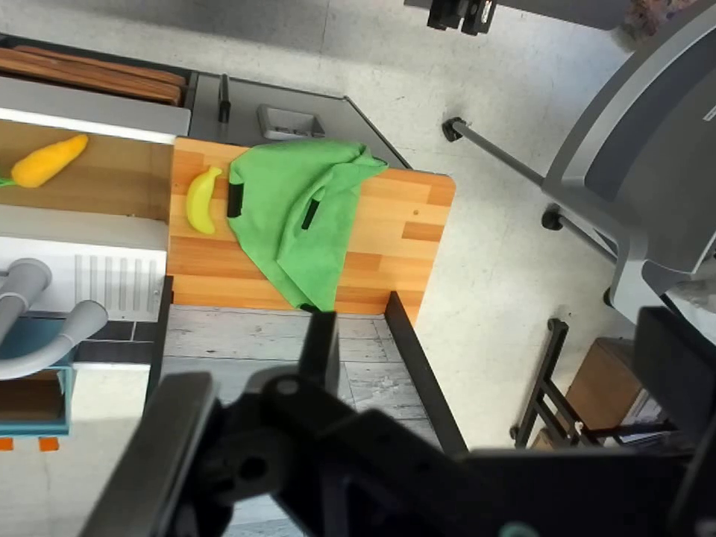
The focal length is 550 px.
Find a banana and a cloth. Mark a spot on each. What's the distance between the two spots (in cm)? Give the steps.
Banana: at (202, 201), depth ~ 70.6 cm
Cloth: at (300, 208), depth ~ 70.5 cm
Gap in the image plane ~ 12.6 cm
Depth gap = 70.6 - 70.5 = 0.1 cm
Distance = sqrt(gap in the image plane**2 + depth gap**2) = sqrt(12.6**2 + 0.1**2) = 12.6 cm
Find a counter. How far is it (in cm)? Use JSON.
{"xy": [397, 253], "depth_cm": 79.9}
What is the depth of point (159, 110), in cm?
78.6
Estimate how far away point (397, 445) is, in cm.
8.9
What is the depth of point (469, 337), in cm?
161.1
